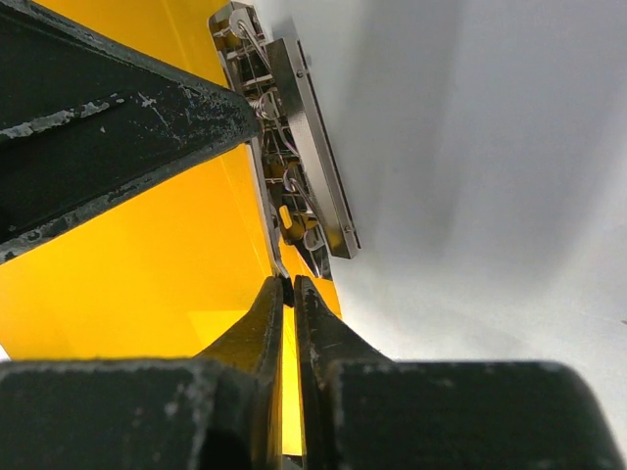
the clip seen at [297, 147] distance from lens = 0.14 m
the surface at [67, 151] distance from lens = 0.10 m
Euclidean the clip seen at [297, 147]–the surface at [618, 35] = 0.08 m
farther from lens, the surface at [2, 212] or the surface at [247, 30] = the surface at [247, 30]
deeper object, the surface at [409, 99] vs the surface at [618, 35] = the surface at [409, 99]
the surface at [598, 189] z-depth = 0.09 m
